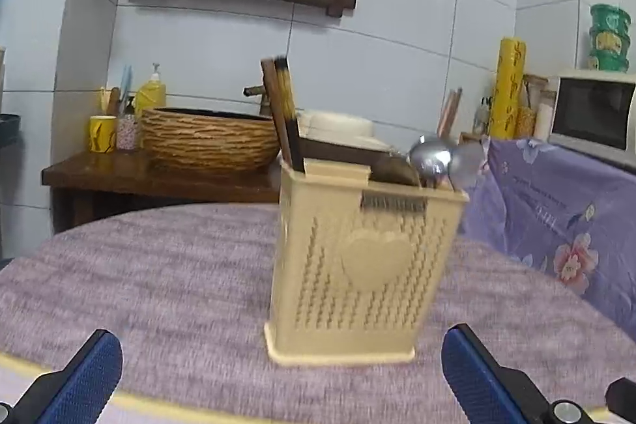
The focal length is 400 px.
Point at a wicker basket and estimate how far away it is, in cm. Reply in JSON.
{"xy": [217, 142], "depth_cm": 87.9}
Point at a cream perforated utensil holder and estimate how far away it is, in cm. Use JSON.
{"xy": [362, 251], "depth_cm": 28.2}
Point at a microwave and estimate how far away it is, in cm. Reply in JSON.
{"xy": [619, 118], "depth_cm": 73.1}
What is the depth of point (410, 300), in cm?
30.7
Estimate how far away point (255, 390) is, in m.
0.273
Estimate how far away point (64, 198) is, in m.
0.941
